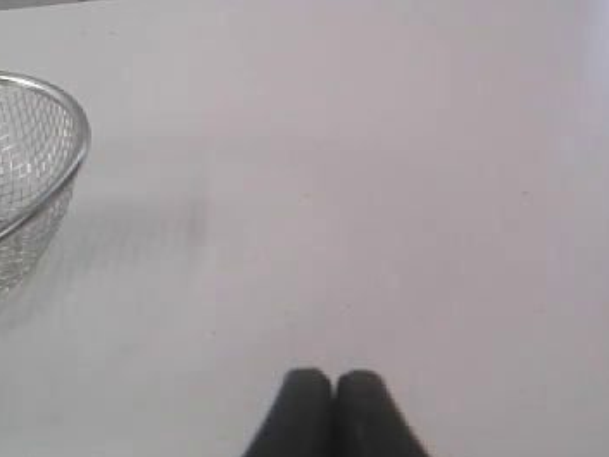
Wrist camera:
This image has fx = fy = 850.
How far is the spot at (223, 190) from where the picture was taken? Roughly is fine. I'd say 18 inches.
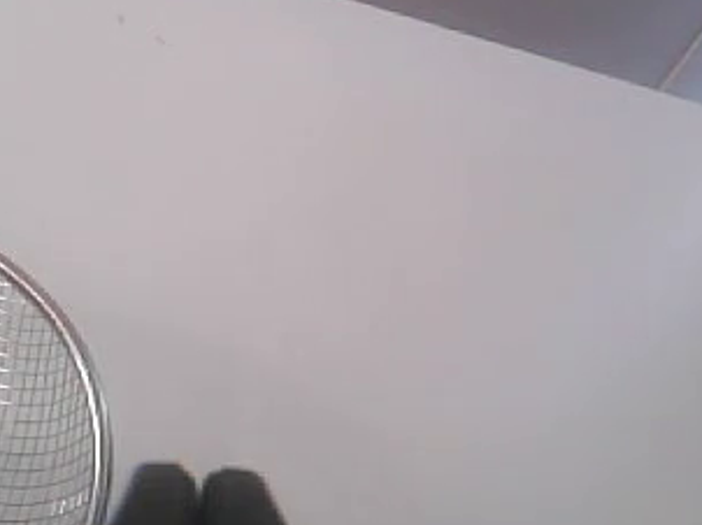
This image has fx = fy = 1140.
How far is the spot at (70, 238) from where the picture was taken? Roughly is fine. I'd say 20 inches.
